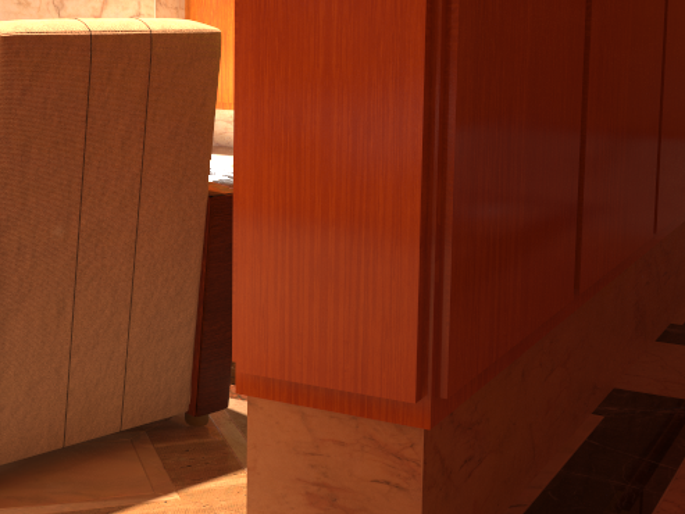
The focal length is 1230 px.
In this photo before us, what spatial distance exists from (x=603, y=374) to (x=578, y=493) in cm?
62

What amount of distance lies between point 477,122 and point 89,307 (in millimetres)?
993

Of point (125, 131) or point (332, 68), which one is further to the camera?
point (125, 131)

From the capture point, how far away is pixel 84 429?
2688 millimetres

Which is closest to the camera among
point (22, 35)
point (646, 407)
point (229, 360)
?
point (22, 35)

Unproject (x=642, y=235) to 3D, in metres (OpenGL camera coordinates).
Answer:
(0.80, 0.06, -3.28)

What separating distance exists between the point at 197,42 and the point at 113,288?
552 millimetres

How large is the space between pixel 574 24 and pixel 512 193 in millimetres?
477

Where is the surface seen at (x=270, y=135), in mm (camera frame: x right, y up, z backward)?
(-121, 203, -2047)

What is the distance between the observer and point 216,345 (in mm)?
2873

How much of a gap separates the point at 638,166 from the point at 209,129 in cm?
116

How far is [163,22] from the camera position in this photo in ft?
8.33

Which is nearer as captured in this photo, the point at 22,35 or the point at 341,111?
the point at 341,111

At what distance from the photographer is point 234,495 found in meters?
2.58

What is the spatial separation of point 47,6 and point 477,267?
21.3 ft

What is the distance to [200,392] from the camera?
2.88m

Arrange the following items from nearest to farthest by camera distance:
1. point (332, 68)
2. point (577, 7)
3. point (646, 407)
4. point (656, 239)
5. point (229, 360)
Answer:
point (332, 68), point (577, 7), point (229, 360), point (646, 407), point (656, 239)

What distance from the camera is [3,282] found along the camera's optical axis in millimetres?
2426

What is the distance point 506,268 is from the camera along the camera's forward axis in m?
2.26

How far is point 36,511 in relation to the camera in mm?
2481

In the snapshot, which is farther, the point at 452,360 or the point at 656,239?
the point at 656,239

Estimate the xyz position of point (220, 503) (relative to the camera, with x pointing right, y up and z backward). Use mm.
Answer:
(-247, -494, -2536)

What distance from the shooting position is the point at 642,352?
11.8ft
